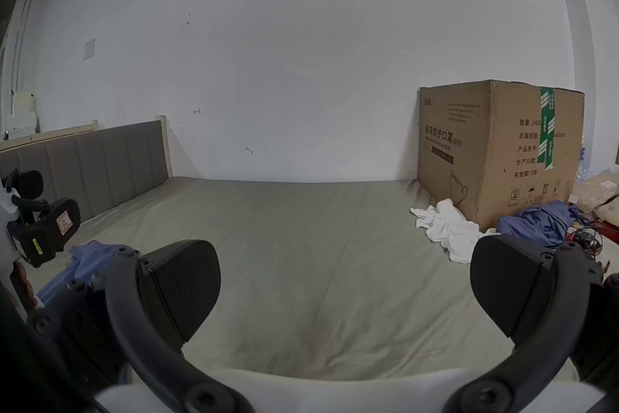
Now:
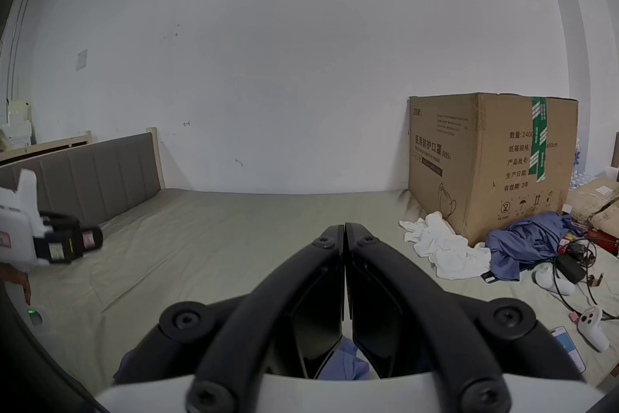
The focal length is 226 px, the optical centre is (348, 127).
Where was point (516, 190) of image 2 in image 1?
[525, 178]
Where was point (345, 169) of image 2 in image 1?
[355, 158]
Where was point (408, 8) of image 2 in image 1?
[419, 1]
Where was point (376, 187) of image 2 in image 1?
[386, 177]
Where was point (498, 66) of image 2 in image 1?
[506, 60]
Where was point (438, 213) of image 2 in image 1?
[449, 201]
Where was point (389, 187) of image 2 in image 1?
[398, 177]
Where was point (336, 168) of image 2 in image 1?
[346, 157]
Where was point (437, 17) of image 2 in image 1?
[447, 10]
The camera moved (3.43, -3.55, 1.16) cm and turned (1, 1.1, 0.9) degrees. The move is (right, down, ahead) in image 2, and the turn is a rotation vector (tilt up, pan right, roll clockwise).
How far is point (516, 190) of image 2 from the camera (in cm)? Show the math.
Same point in image 1: (525, 178)
Lens distortion: too large to triangulate
Depth ≈ 57.2 cm
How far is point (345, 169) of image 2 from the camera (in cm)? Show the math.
Same point in image 1: (355, 158)
Lens distortion: small
Corrected for the turn = (355, 158) rotated by (-1, -1.1, -0.9) degrees = (351, 162)
Disparity in y = 162 - 169 = -7 px, too small to triangulate
Depth ≈ 116.6 cm
